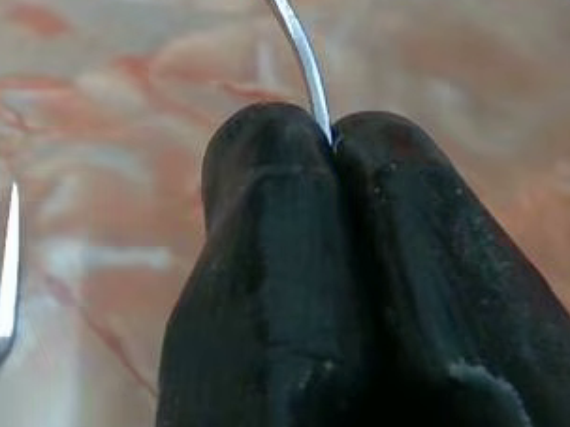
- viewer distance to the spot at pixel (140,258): 0.220 metres
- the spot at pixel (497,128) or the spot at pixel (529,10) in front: the spot at pixel (497,128)
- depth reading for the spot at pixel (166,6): 0.311 metres
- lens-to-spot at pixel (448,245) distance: 0.070 metres
